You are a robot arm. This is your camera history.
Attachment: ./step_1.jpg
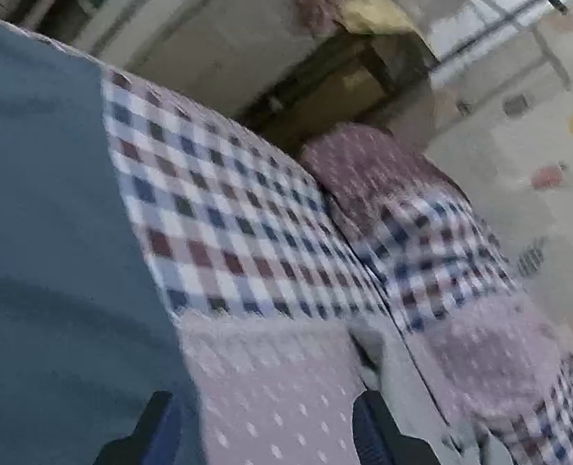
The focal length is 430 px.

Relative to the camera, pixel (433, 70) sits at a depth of 119.7 cm.
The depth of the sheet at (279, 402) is 30.4 cm.
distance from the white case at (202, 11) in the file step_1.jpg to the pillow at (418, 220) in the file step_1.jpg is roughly 59.6 cm
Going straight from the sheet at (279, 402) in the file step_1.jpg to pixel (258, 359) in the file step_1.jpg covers 3.6 cm.
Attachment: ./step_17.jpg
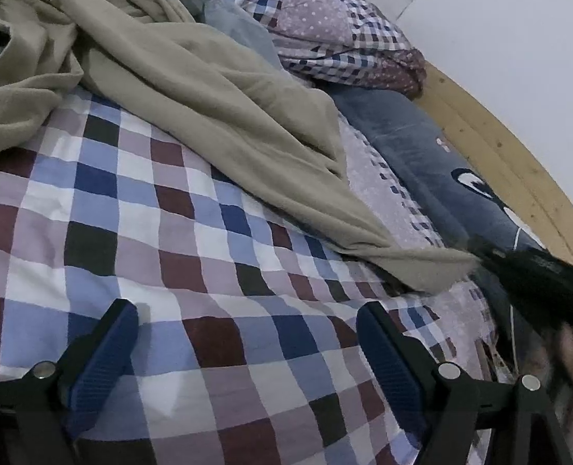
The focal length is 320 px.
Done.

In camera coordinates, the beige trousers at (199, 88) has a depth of 22.6 cm.
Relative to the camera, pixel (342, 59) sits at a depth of 80.0 cm.
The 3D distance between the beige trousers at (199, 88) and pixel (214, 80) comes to 1.8 cm.
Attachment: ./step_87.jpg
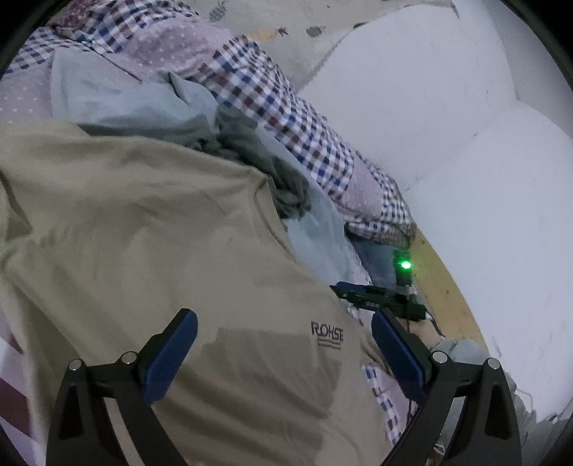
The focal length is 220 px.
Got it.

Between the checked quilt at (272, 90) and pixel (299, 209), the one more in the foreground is pixel (299, 209).
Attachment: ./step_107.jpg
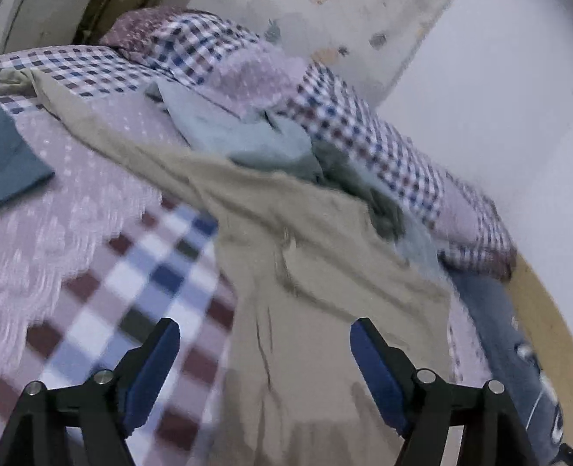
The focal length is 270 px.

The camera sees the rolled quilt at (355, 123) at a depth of 74.9 cm.
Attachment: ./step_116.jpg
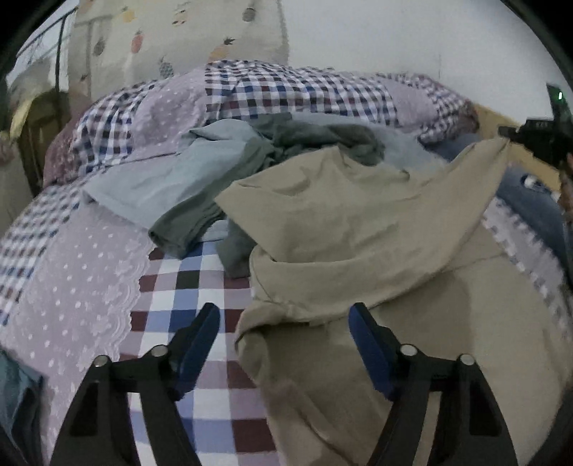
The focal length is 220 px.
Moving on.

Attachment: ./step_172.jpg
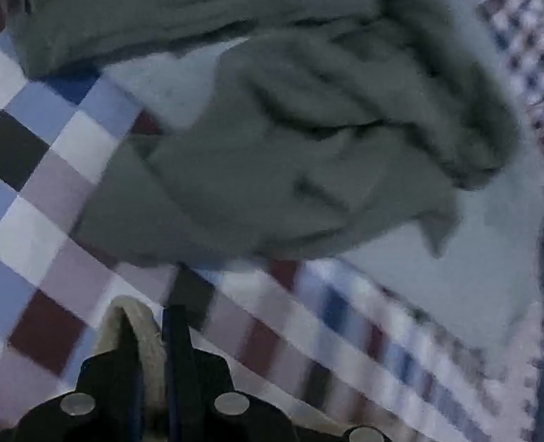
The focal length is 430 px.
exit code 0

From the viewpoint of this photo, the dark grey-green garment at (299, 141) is 21.8 cm away.
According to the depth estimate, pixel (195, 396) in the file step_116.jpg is 11.4 cm from the camera.
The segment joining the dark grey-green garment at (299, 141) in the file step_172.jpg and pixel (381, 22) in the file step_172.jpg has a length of 18.4 cm.
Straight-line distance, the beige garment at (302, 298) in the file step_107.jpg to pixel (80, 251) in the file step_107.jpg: 21.9 cm.
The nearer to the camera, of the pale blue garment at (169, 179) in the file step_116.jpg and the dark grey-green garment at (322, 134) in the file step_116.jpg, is the pale blue garment.
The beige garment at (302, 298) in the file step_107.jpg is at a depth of 28.2 cm.
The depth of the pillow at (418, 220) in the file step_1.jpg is 73.0 cm.
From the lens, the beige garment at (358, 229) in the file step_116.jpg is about 24.9 cm away.
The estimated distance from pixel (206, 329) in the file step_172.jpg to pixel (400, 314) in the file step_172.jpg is 17.6 cm.
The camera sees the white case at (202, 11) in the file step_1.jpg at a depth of 79.7 cm.
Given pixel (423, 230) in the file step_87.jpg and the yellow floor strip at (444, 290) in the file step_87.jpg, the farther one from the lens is pixel (423, 230) in the file step_87.jpg.
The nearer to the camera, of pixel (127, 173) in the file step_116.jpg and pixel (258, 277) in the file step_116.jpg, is pixel (258, 277) in the file step_116.jpg.
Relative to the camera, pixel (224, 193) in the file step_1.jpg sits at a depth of 44.7 cm.
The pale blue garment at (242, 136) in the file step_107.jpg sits 48.3 cm from the camera.
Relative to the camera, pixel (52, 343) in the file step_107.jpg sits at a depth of 10.0 cm.
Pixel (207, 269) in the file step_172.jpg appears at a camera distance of 19.3 cm.
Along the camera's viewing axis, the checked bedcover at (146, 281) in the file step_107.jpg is 17.0 cm out.
